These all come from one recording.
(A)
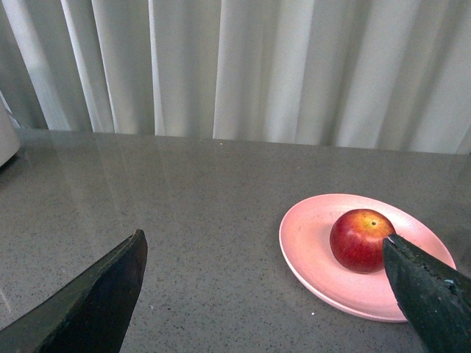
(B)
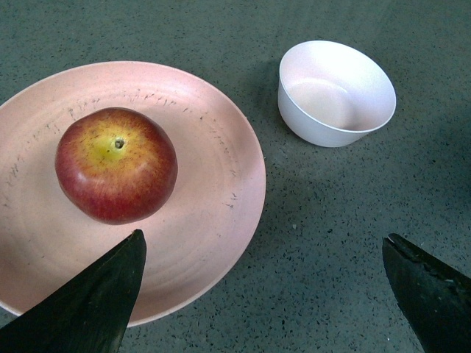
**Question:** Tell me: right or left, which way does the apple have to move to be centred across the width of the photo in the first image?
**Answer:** Left

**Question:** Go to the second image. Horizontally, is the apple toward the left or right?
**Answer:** Left

